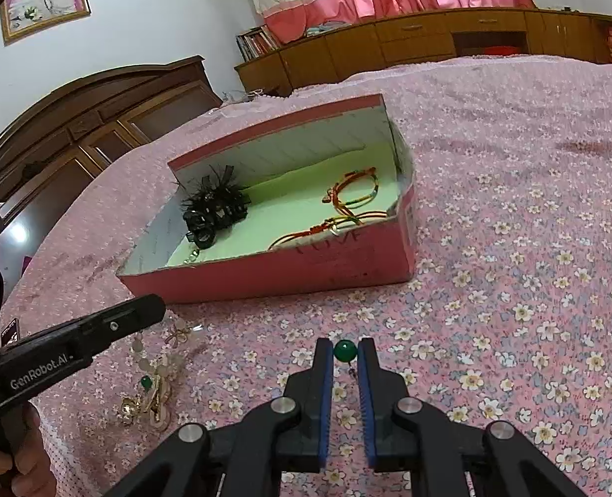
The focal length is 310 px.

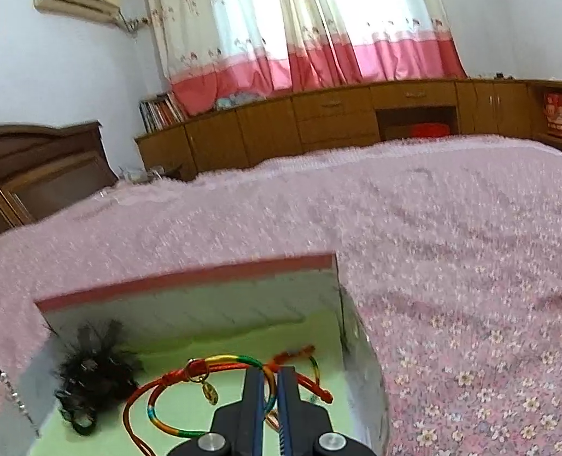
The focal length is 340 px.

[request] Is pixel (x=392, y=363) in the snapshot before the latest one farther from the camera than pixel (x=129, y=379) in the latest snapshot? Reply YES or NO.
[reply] NO
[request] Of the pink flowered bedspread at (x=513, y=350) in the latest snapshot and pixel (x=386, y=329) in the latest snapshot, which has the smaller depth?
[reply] the pink flowered bedspread at (x=513, y=350) in the latest snapshot
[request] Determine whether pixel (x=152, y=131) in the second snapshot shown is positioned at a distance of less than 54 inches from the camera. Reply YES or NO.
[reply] NO
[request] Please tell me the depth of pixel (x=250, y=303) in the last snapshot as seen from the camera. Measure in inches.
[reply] roughly 9.1 inches
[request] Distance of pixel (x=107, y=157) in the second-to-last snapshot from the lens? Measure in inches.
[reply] roughly 41.1 inches
